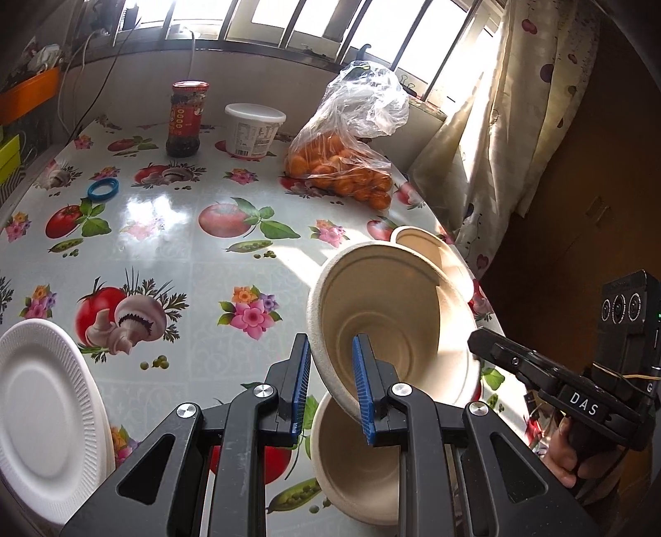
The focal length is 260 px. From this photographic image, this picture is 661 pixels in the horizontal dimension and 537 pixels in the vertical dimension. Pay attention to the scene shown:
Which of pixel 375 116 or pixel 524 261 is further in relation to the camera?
pixel 524 261

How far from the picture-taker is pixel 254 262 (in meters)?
0.271

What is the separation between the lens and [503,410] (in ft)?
0.786

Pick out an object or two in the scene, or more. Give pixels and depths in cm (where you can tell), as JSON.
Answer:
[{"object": "worktop", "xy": [173, 230], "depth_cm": 25.5}, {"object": "red lid", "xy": [190, 85], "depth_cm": 28.3}, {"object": "small blue ring", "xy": [103, 188]}, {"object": "tan bowl", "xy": [393, 313], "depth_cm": 19.4}]

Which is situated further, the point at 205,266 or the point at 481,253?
the point at 481,253

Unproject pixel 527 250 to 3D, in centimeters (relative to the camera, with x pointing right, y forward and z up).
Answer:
(77.2, 77.5, 7.9)

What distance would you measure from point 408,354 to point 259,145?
1.389 feet

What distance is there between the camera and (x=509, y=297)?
83.7 centimetres

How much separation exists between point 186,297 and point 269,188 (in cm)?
23.5

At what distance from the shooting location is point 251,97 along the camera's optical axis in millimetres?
468

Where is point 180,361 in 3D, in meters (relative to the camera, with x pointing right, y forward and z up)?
(-0.122, 0.170, -0.075)

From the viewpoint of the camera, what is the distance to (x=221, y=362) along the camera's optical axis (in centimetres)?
18.5

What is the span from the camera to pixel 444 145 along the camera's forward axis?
2.058 feet

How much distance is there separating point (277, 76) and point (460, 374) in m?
0.628

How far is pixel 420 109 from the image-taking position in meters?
0.604

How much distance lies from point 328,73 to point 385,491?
72.9 cm

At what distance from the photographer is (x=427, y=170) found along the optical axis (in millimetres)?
705

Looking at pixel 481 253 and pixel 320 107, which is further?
pixel 481 253
